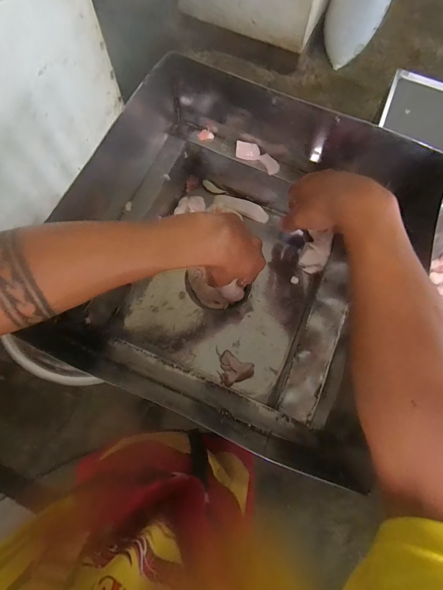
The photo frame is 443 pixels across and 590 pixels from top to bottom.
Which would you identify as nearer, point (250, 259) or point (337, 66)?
point (250, 259)

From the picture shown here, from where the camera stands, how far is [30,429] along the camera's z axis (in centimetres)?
122.8

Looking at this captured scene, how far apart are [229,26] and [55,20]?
4.588 feet

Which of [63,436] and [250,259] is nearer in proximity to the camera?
[250,259]

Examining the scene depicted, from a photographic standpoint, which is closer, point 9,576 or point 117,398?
point 9,576

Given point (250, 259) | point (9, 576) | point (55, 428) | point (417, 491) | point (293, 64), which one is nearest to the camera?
point (417, 491)

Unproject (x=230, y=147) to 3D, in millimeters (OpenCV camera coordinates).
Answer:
(14, -218, 434)

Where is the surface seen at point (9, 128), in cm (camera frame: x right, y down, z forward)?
(-83.8, -66.1, 116.3)

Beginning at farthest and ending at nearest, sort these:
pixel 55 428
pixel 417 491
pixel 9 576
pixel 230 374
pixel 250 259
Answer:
1. pixel 55 428
2. pixel 230 374
3. pixel 250 259
4. pixel 9 576
5. pixel 417 491

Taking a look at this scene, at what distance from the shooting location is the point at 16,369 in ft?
4.40

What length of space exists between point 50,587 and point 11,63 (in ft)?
4.97

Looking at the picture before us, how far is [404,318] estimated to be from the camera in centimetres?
21.5

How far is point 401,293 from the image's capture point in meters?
0.22

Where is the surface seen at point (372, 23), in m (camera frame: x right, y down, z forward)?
(0.984, -1.768, 1.914)

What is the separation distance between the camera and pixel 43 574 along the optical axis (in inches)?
9.00

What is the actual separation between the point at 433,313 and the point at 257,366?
249 mm

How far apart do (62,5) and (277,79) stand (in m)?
1.54

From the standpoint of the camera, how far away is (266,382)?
41.5 cm

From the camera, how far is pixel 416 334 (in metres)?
0.21

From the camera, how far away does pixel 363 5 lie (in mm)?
1813

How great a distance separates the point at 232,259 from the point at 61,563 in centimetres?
30.7

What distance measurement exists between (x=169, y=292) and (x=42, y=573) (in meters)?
0.32

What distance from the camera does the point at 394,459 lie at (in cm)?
19.9
